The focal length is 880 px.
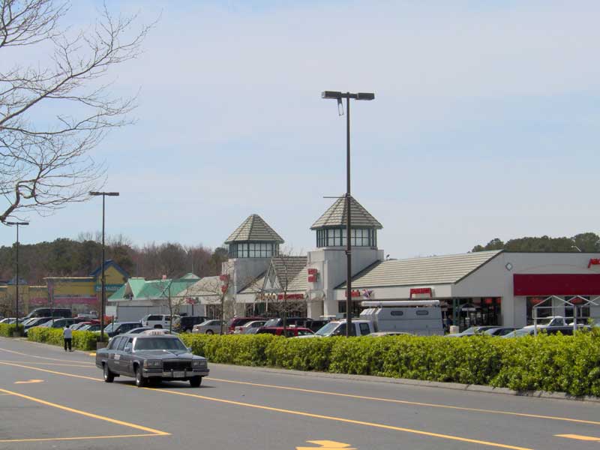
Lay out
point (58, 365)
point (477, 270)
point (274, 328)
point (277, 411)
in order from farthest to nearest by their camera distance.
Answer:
point (477, 270) > point (274, 328) > point (58, 365) > point (277, 411)

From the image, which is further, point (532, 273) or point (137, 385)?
point (532, 273)

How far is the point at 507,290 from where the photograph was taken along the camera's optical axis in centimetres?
5541

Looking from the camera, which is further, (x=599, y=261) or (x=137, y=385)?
(x=599, y=261)

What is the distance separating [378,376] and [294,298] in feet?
145

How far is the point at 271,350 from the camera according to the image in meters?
33.5

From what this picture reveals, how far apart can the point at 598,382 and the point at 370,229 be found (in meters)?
52.2

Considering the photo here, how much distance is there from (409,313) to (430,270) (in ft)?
65.2

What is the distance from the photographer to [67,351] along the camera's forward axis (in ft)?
181

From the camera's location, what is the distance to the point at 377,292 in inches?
2426

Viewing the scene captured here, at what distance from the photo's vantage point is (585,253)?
56.7m

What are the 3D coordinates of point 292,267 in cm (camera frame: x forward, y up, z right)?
(7744, -372, -69)

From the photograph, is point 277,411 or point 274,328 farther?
point 274,328

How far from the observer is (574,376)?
64.4 feet

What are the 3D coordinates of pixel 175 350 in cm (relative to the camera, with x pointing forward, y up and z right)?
(2545, -362, -358)

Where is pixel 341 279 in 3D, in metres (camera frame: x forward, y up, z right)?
(68.56, -4.22, 3.23)

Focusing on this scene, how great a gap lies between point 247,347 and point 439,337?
12.4m

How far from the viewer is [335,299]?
6738 centimetres

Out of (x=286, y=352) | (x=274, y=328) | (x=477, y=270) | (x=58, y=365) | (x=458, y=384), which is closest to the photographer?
(x=458, y=384)

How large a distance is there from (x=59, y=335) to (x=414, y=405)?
4792cm

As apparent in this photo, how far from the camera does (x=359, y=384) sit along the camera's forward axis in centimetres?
2569

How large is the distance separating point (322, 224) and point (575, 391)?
52134 mm

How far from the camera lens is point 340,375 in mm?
28312
